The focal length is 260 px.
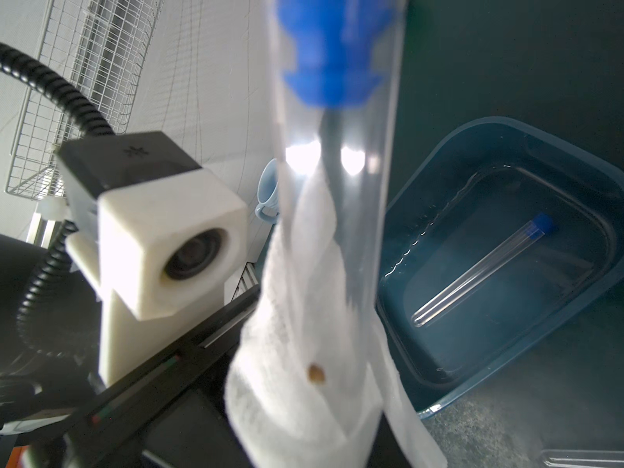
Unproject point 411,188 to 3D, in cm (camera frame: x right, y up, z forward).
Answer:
(10.5, 4.5, 27.1)

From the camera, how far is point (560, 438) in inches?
7.37

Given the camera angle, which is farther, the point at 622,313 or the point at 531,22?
the point at 531,22

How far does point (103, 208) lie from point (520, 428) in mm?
301

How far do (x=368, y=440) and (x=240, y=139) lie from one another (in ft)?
1.973

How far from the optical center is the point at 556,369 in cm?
19.8

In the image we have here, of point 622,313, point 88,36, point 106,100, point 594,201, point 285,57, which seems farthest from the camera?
point 106,100

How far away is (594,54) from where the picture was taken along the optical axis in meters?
0.225

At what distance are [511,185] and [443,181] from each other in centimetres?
6.2

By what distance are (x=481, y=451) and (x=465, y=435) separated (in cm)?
1.5

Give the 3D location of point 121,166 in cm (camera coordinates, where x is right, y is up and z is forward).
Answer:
(-5.2, 1.7, 7.4)

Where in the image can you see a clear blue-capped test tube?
(351, 194)

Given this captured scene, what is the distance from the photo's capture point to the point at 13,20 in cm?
39.1

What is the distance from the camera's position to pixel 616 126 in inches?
7.95

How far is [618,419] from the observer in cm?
16.9

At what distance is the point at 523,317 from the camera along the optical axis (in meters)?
0.219

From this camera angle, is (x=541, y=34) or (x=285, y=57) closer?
(x=285, y=57)

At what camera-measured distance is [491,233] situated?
25.5 centimetres
